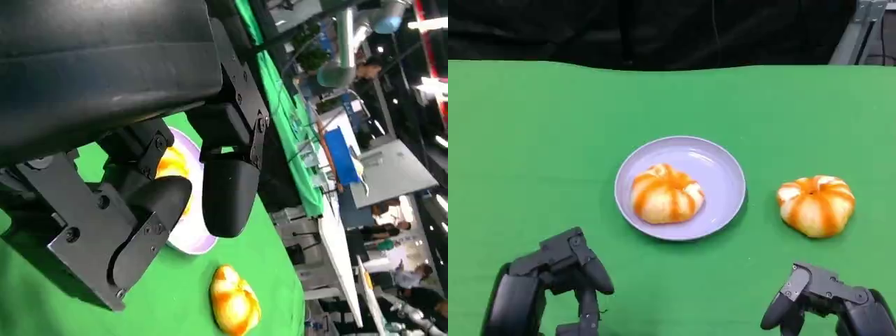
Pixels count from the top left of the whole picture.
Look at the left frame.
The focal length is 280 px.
pixel column 433, row 60 depth from viewpoint ... 3.80 meters
foreground pick, pixel column 396, row 83 vs the plate at column 187, row 242 ... The plate at column 187, row 242
line length the loose roll at column 235, row 302 to the plate at column 187, row 242 ... 0.11 meters
camera range to pixel column 28, row 306 ... 0.20 meters
sensor-to-loose roll at column 235, row 302 distance ... 0.39 meters
